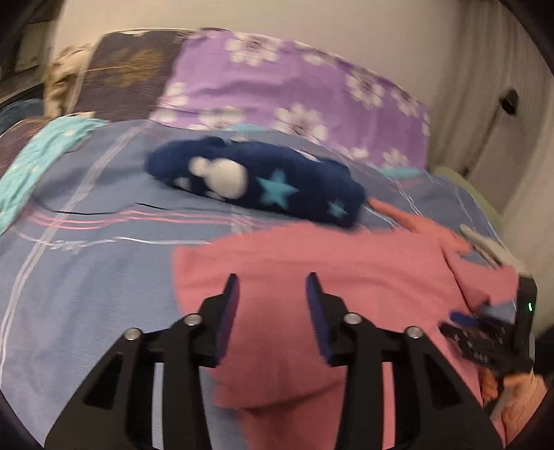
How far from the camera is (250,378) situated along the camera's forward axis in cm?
12.5

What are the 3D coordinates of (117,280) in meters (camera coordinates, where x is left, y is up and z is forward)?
(0.158, -0.056, 0.166)

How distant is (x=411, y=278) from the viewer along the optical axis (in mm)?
256

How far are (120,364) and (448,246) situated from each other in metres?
0.490

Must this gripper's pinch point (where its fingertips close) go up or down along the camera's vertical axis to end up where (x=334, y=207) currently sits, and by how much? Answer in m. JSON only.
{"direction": "up", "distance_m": 0.061}

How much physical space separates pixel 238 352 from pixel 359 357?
11.5 cm

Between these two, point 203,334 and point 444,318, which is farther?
point 444,318

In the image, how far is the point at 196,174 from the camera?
0.315m

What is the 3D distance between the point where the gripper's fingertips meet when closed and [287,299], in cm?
7.4

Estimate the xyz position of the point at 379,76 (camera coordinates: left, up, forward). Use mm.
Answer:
(-595, 838, 875)

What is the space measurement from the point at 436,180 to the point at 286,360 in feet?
3.235

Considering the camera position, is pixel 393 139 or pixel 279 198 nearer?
pixel 279 198

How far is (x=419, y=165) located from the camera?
1.062 metres

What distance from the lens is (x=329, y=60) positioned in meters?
0.800

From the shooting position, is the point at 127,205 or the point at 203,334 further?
the point at 127,205

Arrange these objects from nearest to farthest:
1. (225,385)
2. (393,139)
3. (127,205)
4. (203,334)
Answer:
(203,334), (225,385), (127,205), (393,139)

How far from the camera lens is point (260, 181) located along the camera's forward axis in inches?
12.18

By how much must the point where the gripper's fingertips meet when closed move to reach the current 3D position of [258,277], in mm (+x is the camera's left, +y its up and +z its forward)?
(15, -18, 76)

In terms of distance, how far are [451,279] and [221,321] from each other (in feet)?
1.273

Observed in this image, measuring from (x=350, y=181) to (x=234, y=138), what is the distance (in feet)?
1.361

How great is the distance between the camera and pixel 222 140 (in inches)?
14.32

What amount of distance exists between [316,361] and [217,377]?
0.080m

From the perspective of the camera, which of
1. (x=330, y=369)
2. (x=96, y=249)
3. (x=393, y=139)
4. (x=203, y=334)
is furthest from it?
(x=393, y=139)

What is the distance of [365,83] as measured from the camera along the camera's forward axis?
87.0cm

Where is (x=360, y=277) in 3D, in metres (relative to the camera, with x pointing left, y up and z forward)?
(-0.102, -0.062, 0.232)

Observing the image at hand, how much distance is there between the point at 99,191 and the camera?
28.8 centimetres

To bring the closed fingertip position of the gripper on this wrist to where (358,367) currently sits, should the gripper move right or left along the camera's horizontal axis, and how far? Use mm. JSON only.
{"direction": "right", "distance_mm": 26}
